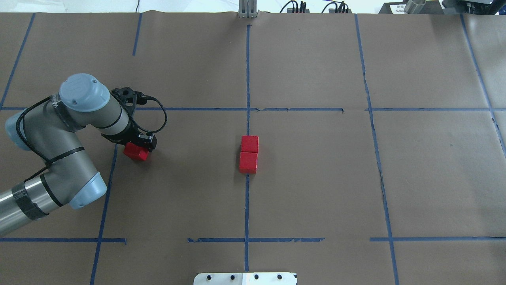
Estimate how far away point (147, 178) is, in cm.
81.7
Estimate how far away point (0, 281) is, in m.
0.71
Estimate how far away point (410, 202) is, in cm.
79.6
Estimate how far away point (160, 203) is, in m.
0.79
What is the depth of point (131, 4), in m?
1.19
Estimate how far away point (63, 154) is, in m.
0.54
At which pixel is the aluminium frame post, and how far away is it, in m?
(247, 8), 0.992 m
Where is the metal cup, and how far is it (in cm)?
(412, 6), 107.6 cm
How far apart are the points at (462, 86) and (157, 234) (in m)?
1.08
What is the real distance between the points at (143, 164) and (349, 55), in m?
0.78
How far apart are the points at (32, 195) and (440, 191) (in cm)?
100.1
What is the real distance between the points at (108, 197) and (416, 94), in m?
1.02
